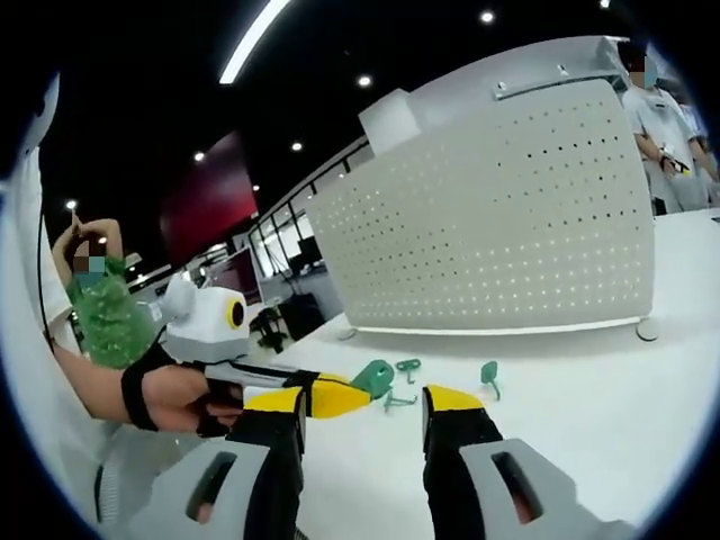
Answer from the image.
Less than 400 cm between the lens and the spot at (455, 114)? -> Yep.
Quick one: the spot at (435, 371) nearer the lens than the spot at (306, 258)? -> Yep.
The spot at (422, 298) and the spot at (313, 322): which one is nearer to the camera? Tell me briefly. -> the spot at (422, 298)
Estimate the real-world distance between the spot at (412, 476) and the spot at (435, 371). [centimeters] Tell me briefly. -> Just about 19.3 cm.
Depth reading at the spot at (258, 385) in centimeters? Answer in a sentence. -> The spot at (258, 385) sits about 14.6 cm away.
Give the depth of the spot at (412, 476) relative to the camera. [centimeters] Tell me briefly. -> Roughly 18.5 cm from the viewpoint.
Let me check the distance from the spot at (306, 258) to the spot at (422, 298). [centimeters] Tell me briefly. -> Somewhere around 272.6 cm.
